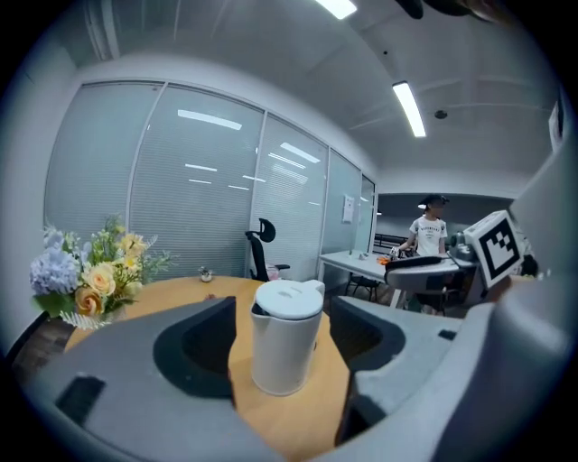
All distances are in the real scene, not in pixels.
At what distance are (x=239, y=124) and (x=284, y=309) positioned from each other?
5.033ft

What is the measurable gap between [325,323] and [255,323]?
396 millimetres

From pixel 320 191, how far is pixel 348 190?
74.3 cm

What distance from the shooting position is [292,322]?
0.184m

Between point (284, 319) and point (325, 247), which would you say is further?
point (325, 247)

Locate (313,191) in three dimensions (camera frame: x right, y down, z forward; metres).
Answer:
(0.339, -0.519, 1.748)

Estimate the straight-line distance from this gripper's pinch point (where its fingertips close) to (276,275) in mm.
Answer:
1075

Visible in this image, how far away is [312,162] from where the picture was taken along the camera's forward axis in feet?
5.518

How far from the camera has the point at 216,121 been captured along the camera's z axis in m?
0.959

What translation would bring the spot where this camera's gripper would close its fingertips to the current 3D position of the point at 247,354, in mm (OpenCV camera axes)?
(-127, 304, 193)

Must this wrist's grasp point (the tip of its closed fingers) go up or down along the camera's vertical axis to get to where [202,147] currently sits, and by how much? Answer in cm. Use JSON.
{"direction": "up", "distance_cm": 76.7}

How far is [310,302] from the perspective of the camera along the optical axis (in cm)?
22.0

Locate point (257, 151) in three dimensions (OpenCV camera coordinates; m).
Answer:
(-0.306, -0.803, 1.238)

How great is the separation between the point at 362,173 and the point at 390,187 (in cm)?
100.3

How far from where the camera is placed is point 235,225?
1208 mm

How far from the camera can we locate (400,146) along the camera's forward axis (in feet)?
8.092

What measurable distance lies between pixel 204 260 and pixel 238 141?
1148mm

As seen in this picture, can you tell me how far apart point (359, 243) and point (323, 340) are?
271.2cm

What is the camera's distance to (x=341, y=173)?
2.067 meters

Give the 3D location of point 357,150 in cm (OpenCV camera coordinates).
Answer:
(139.6, -163.5, 234.7)

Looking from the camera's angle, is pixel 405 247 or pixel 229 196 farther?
pixel 405 247

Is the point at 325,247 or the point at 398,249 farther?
the point at 325,247

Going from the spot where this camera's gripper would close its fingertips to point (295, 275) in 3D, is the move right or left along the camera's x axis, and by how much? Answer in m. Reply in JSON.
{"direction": "right", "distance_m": 0.090}

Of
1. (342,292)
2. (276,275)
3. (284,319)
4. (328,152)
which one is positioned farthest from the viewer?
(342,292)

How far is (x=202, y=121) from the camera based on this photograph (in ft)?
2.922

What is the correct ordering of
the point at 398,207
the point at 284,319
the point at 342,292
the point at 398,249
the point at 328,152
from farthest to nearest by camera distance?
the point at 398,207
the point at 342,292
the point at 328,152
the point at 398,249
the point at 284,319

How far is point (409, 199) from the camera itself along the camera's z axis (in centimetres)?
285.9
